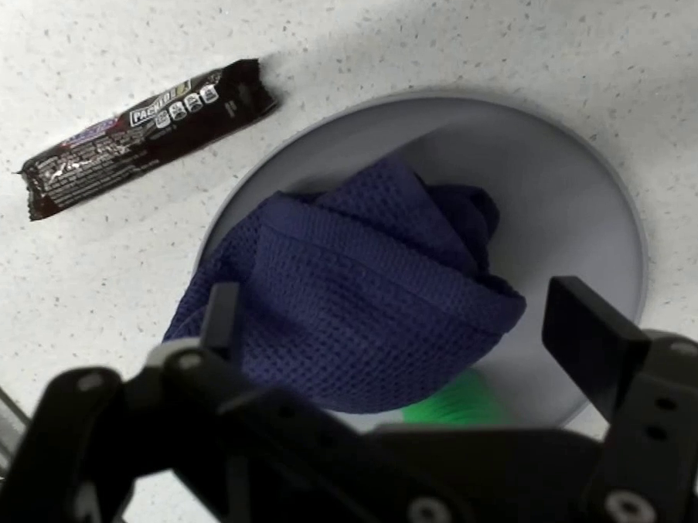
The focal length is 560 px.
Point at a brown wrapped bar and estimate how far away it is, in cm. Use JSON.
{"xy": [148, 137], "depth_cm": 27.0}
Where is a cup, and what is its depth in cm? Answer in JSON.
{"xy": [457, 402], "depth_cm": 34.2}
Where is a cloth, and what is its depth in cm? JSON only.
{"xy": [359, 275], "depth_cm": 25.4}
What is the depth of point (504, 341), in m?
0.357
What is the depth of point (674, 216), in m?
0.325
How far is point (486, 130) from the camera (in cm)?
29.4
